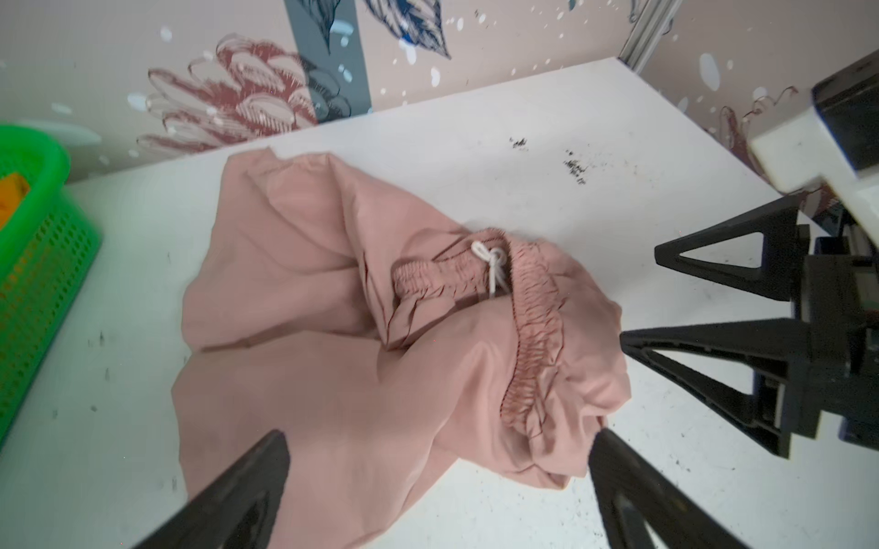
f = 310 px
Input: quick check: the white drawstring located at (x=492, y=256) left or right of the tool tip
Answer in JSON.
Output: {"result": "right"}
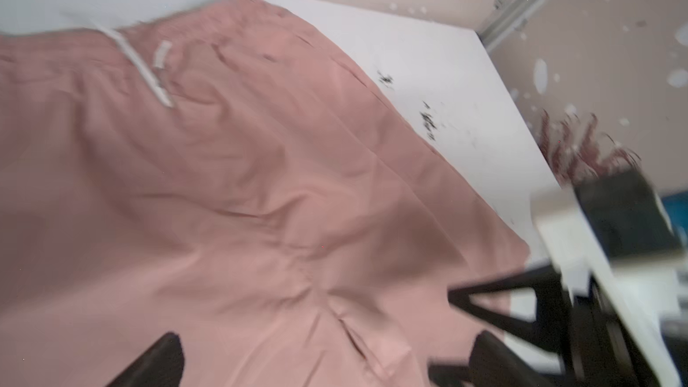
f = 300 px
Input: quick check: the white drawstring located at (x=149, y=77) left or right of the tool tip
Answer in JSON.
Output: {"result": "left"}
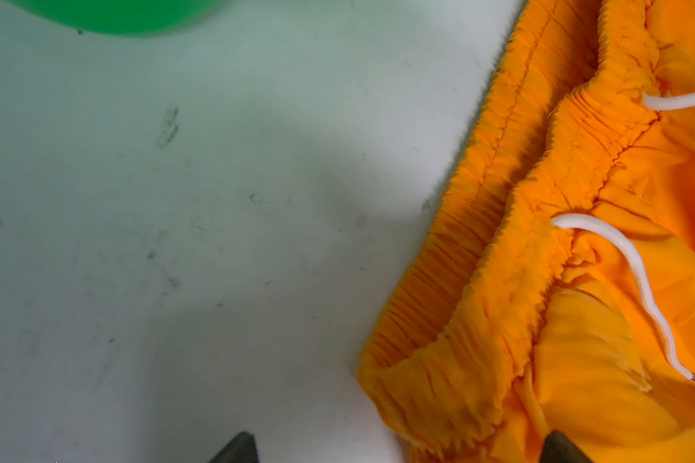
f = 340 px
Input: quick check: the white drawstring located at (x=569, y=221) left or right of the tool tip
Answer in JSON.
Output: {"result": "right"}
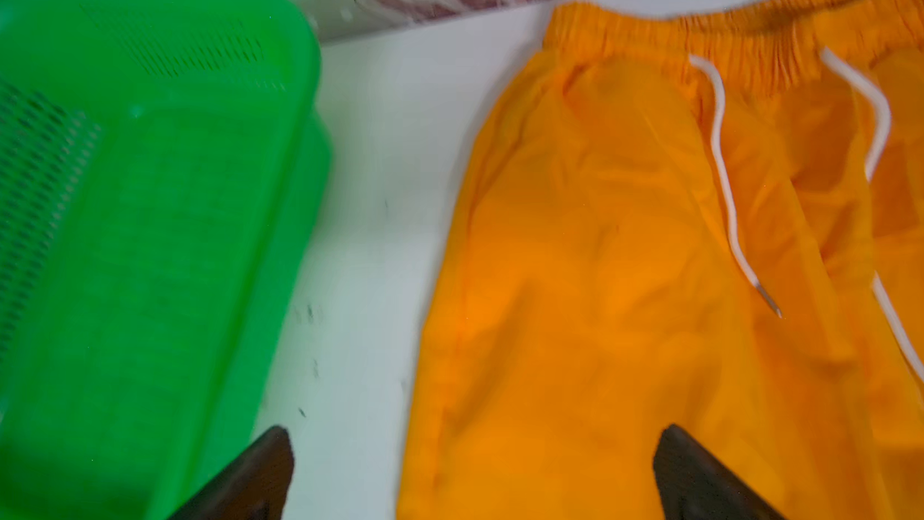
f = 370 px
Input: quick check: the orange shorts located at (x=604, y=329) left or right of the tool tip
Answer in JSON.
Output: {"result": "right"}
